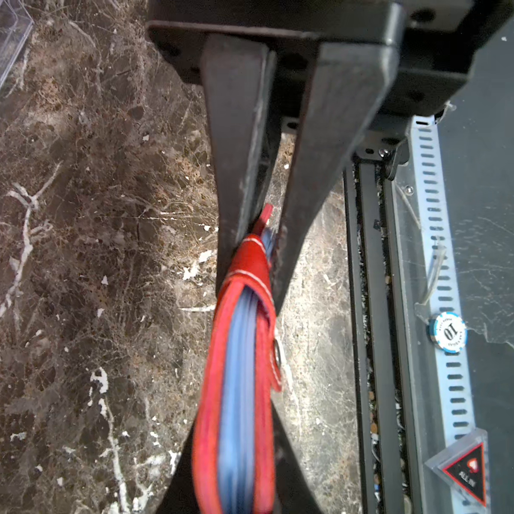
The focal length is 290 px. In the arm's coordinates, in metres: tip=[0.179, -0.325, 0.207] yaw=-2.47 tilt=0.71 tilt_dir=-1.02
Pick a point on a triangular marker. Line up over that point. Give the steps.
Triangular marker: pixel (468, 467)
Where the gripper would land: (233, 415)
Error right in the image ≈ 0.248 m
Error up in the image ≈ -0.100 m
Image right, in the arm's axes = (cos(yaw), sin(yaw)) = (cos(-2.47), sin(-2.47)) = (-0.783, -0.622)
Image up, in the arm's axes = (-sin(yaw), cos(yaw)) = (0.622, -0.783)
Move = error right * image right + error up * image up = 0.248 * (-0.783, -0.622) + (-0.100) * (0.622, -0.783) = (-0.256, -0.076) m
Goal = tip + move = (0.179, -0.325) + (-0.256, -0.076) = (-0.077, -0.401) m
Distance to move = sqrt((-0.256)^2 + (-0.076)^2) = 0.267 m
Lined up before the move (within 0.02 m)? 0.267 >= 0.02, so no
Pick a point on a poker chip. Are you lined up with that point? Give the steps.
Poker chip: pixel (449, 330)
Where the gripper would land: (233, 415)
Error right in the image ≈ 0.254 m
Error up in the image ≈ 0.019 m
Image right, in the arm's axes = (cos(yaw), sin(yaw)) = (cos(-2.47), sin(-2.47)) = (-0.783, -0.622)
Image up, in the arm's axes = (-sin(yaw), cos(yaw)) = (0.622, -0.783)
Move = error right * image right + error up * image up = 0.254 * (-0.783, -0.622) + 0.019 * (0.622, -0.783) = (-0.187, -0.173) m
Goal = tip + move = (0.179, -0.325) + (-0.187, -0.173) = (-0.008, -0.498) m
Distance to move = sqrt((-0.187)^2 + (-0.173)^2) = 0.255 m
Lined up (within 0.02 m)? 0.255 >= 0.02, so no
